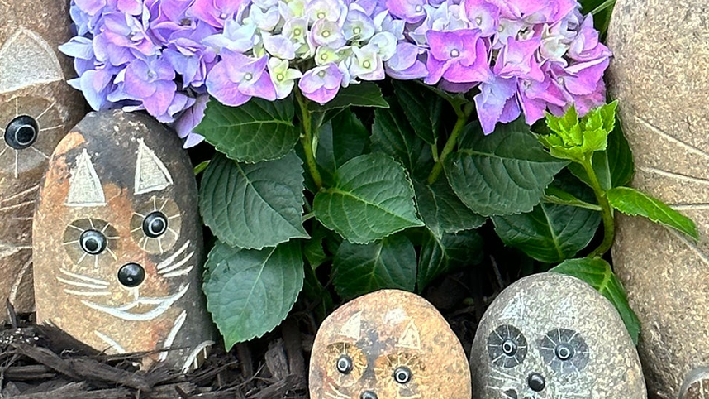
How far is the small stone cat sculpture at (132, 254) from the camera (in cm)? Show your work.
Opposite edges: (103, 111), (127, 355)
Real size ≈ 34.8 cm
Size in the image = √((127 - 103)² + (355 - 111)²) = 245 px
Focal length ≈ 1590 px
Depth = focal length · real size / size in the image = 1590 · 34.8 / 245 = 225.8 cm
